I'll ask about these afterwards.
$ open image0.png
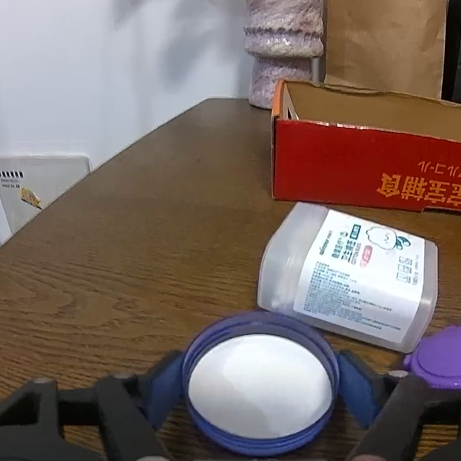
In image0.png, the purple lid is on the right.
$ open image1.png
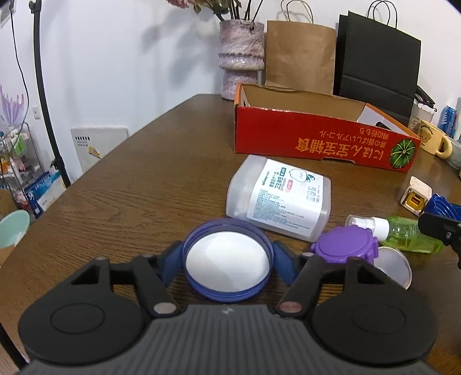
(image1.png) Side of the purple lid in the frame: right.
